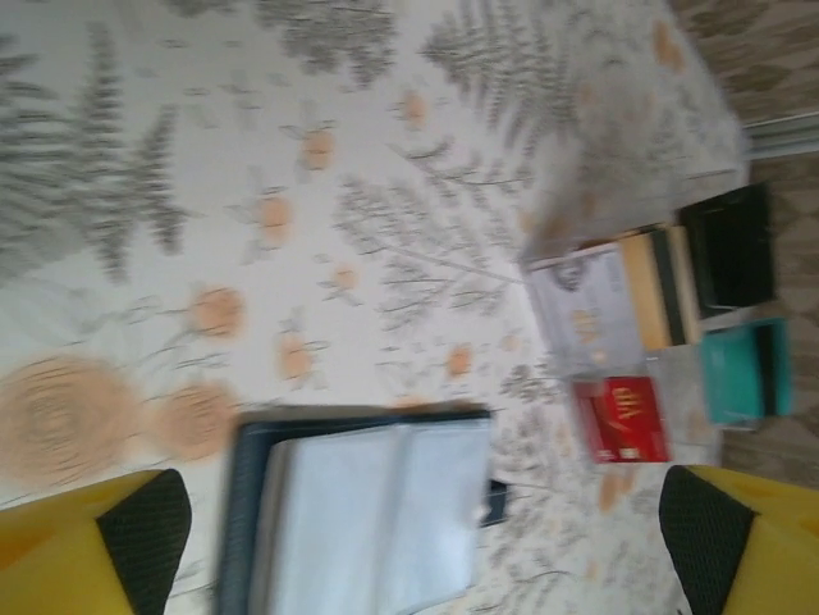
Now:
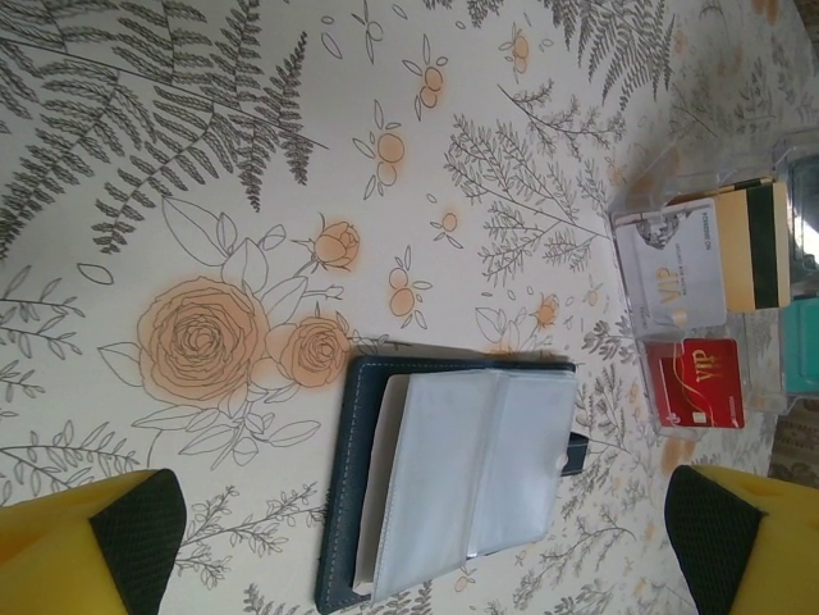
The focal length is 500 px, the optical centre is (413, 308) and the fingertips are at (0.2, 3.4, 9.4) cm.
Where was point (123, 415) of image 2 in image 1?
out of view
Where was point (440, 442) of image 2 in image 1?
[340, 506]
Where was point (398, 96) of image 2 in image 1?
[278, 161]
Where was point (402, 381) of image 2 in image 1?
[289, 447]
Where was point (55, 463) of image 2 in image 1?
out of view
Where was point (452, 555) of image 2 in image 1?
out of view
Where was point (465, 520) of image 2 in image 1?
[375, 585]
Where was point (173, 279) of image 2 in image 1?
[22, 361]
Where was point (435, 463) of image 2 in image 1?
[335, 528]
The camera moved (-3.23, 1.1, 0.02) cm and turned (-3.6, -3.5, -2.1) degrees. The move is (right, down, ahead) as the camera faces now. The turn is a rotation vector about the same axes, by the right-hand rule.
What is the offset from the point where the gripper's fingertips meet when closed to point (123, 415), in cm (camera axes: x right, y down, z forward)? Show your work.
Same point in image 1: out of view, so can't triangulate
Depth ≈ 14.4 cm
Right of the camera = (x − centre x) × depth / focal length = (123 − 413) × 14.4 / 500 = -8.4 cm
Down from the camera = (y − centre y) × depth / focal length = (415 − 308) × 14.4 / 500 = 3.1 cm
From the fingertips = (right, down, depth) − fingertips = (-8.4, 3.1, 14.4) − (0.2, 3.4, 9.4) = (-8.6, -0.3, 5.0) cm
Between the fingers? no
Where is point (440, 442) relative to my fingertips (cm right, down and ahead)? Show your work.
Same point in image 1: (340, 506)
Lens distortion: small
Without the rotation = (340, 506) rotated by (3.6, 3.5, 2.1) degrees = (366, 467)
Parallax in x = 366 − 440 = -74 px
Pixels from centre = 366 − 413 = -47 px
Depth = (focal length × move right − pixels from centre × move ahead) / parallax = (500 × (-3.23) − (-47) × 0.02) / (-74) = (-1615 − (-0.94)) / (-74) = -1614.06 / (-74) = 21.8 cm
Right of the camera = (x − centre x) × depth / focal length = (440 − 413) × 21.8 / 500 = 1.2 cm
Down from the camera = (y − centre y) × depth / focal length = (442 − 308) × 21.8 / 500 = 5.8 cm
From the fingertips = (right, down, depth) − fingertips = (1.2, 5.8, 21.8) − (0.2, 3.4, 9.4) = (1.0, 2.4, 12.4) cm
Between the fingers? no
